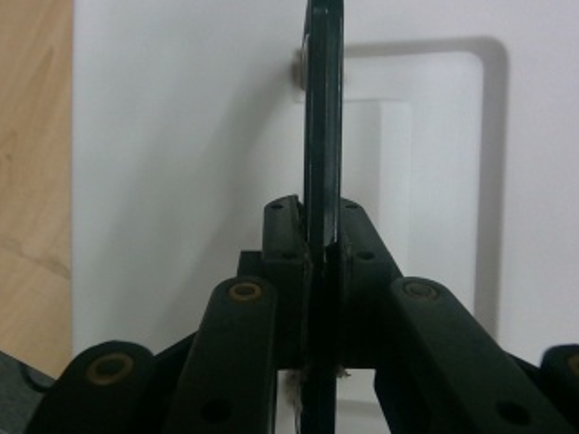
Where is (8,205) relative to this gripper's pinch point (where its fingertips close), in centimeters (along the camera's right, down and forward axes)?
(-23.2, -1.7, 19.2)

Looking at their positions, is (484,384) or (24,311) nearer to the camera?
(484,384)

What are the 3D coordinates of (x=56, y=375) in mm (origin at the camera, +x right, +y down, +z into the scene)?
(-187, 127, 305)

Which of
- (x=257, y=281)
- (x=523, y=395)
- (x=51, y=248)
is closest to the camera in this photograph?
(x=523, y=395)

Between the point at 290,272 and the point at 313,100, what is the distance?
3.7 centimetres

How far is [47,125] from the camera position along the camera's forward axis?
305mm

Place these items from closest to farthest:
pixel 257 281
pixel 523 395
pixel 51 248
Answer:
pixel 523 395 < pixel 257 281 < pixel 51 248

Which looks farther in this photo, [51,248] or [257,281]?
[51,248]

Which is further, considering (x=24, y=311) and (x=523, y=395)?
(x=24, y=311)

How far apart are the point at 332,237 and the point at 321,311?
0.02m

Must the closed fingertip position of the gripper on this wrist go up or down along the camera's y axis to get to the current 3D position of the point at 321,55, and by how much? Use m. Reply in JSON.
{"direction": "up", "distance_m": 0.042}

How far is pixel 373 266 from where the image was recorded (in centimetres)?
7.9

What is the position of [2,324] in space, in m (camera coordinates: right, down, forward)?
(-0.232, 0.087, 0.306)

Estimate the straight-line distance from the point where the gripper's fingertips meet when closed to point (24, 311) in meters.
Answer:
0.30

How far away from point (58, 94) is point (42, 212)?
0.10 meters

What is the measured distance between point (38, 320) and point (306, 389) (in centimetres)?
30.3

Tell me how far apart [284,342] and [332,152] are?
4.1 cm

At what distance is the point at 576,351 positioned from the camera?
0.209ft

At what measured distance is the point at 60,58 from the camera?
0.30 metres

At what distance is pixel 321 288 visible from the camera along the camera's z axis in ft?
0.28

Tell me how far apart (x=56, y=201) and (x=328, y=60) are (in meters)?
0.29

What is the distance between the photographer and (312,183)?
0.09m

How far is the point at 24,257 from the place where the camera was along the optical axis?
1.002 feet

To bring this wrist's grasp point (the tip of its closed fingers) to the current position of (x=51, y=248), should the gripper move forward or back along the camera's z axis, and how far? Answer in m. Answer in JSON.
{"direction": "forward", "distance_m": 0.191}

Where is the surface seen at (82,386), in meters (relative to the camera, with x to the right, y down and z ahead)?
(-0.029, 0.024, 0.054)

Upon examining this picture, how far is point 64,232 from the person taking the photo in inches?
12.01

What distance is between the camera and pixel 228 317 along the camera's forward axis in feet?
0.22
